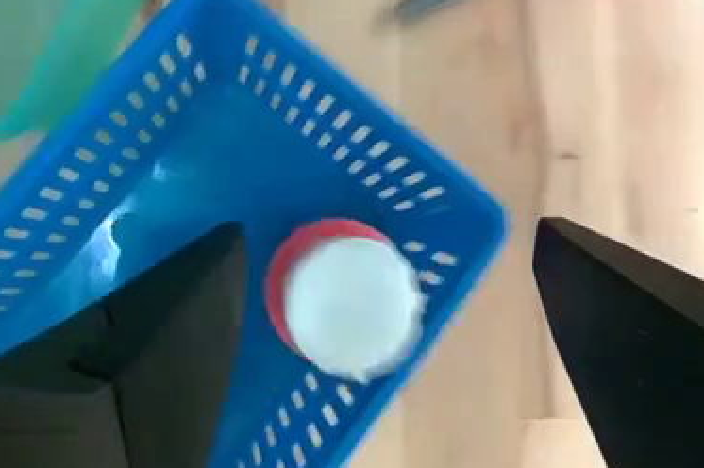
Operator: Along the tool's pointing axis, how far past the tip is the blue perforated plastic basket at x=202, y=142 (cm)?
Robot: 11
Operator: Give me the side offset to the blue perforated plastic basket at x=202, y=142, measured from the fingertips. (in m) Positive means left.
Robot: 0.06
